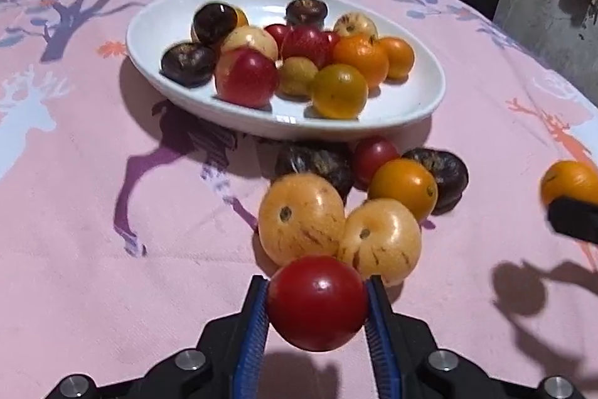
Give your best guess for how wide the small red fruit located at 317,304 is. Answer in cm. 2.9
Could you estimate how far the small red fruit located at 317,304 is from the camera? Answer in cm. 10.2
